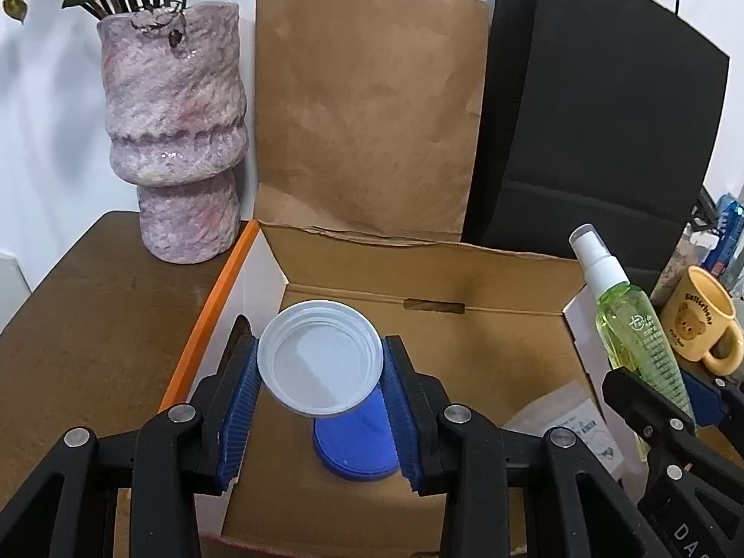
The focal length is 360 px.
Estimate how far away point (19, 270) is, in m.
0.565
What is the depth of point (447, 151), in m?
0.286
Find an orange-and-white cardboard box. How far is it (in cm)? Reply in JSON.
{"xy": [476, 317], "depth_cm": 30.3}
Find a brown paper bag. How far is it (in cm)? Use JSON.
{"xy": [372, 74], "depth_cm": 26.7}
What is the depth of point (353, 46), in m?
0.260
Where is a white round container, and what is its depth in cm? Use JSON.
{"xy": [319, 359], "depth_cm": 10.9}
